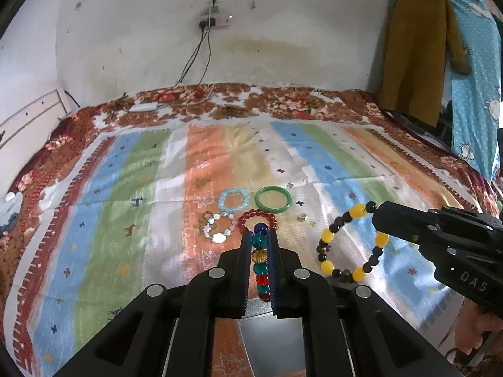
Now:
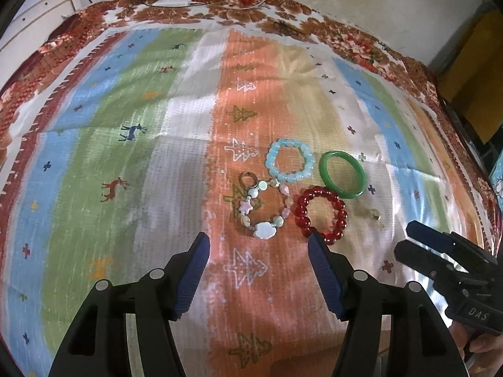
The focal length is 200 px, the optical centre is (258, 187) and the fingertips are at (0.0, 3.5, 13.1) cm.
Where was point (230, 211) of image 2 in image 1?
[198, 232]
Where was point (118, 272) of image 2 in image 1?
[134, 269]
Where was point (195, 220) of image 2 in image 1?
[178, 238]
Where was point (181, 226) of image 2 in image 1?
[170, 242]
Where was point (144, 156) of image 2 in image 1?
[146, 213]
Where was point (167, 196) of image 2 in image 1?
[162, 229]
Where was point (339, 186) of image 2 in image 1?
[271, 206]
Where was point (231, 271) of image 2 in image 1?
[201, 261]
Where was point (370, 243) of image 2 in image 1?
[303, 236]
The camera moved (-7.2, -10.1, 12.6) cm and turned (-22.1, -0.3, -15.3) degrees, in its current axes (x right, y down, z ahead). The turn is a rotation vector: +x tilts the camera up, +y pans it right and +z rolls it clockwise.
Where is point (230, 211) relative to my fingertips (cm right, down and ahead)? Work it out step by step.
Same point in image 1: (198, 232)
Lens distortion: small
Corrected for the turn = (198, 232) rotated by (22.1, 0.3, 15.3) degrees = (200, 137)
Disparity in y = 137 - 211 = -74 px
Pixels from centre = 137 - 187 = -50 px
Depth = (focal length * move down - pixels from centre * move ahead) / disparity = (200 * (-10.1) - (-50) * 12.6) / (-74) = (-2020 - (-630)) / (-74) = -1390 / (-74) = 18.8 cm
Right of the camera = (x - centre x) * depth / focal length = (230 - 258) * 18.8 / 200 = -2.6 cm
Down from the camera = (y - centre y) * depth / focal length = (211 - 187) * 18.8 / 200 = 2.3 cm
From the fingertips = (right, down, depth) - fingertips = (-2.6, 2.3, 18.8) - (0.0, 3.5, 13.1) = (-2.6, -1.2, 5.7) cm
If I closed now, would that point be between the fingertips? no
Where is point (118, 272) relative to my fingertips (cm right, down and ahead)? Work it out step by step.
Same point in image 1: (134, 269)
Lens distortion: significant, but it mostly cancels in the depth
Corrected for the turn = (134, 269) rotated by (22.1, 0.3, 15.3) degrees = (135, 156)
Disparity in y = 156 - 272 = -116 px
Pixels from centre = 156 - 187 = -31 px
Depth = (focal length * move down - pixels from centre * move ahead) / disparity = (200 * (-10.1) - (-31) * 12.6) / (-116) = (-2020 - (-390.6)) / (-116) = -1629.4 / (-116) = 14.0 cm
Right of the camera: about -13.1 cm
Down from the camera: about 7.9 cm
From the fingertips = (right, down, depth) - fingertips = (-13.1, 7.9, 14.0) - (0.0, 3.5, 13.1) = (-13.1, 4.4, 0.9) cm
If I closed now, would that point be between the fingertips? no
